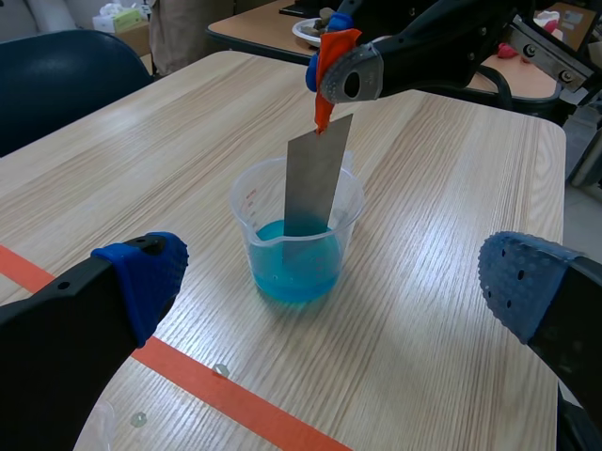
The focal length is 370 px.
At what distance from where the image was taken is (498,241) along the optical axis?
0.327 ft

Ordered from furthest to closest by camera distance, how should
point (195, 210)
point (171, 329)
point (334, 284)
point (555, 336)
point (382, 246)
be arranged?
point (195, 210) → point (382, 246) → point (334, 284) → point (171, 329) → point (555, 336)

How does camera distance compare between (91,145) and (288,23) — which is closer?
(91,145)

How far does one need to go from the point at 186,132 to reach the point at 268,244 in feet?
1.019

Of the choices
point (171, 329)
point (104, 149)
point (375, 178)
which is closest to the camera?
point (171, 329)

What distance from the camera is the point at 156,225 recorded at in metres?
0.361

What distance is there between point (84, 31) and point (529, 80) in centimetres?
71.9

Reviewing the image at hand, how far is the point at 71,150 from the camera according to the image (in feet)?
1.494

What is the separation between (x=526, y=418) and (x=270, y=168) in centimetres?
24.6

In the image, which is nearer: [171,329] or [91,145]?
[171,329]

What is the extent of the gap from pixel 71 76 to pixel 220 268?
0.433 metres

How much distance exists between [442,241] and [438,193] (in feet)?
0.243

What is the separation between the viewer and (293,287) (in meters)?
0.279

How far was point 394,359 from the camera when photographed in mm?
263

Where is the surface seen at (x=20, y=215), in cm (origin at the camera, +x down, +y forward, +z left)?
(-1.8, 36.9, 28.6)

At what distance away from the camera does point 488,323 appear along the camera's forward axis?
284 millimetres

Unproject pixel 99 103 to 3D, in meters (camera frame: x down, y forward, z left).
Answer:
(-0.199, 0.561, 0.313)

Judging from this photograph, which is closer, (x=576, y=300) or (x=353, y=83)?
(x=576, y=300)

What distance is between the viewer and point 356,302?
0.299m

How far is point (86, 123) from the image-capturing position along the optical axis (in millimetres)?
505

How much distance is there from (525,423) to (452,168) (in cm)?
28.3

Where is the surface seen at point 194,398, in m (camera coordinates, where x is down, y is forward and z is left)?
(0.110, 0.242, 0.072)

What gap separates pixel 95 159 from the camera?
17.43 inches
